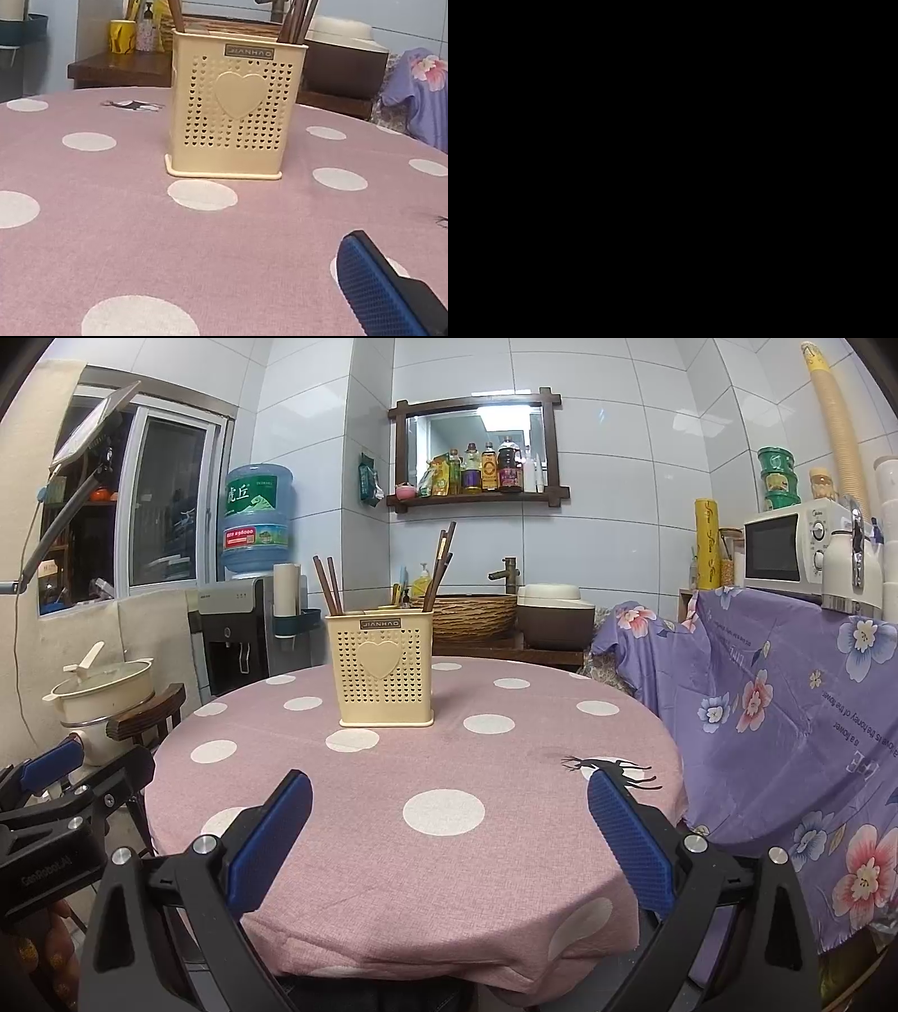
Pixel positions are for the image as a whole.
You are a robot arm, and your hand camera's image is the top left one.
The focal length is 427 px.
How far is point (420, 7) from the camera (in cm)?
130.1
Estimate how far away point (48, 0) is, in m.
1.139
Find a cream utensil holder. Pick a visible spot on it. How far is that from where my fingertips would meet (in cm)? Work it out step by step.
Where the fingertips would meet: pixel (165, 226), depth ≈ 13.1 cm
Cream utensil holder: pixel (237, 112), depth ≈ 44.9 cm
Forward = object depth - fingertip depth = 44.9 - 13.1 = 31.8 cm
Right of the fingertips ≈ 7.5 cm
Down from the fingertips ≈ -3.8 cm
Distance = √(forward² + right² + down²) = √(31.8² + 7.5² + (-3.8)²) = 32.9 cm
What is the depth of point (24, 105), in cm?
68.1
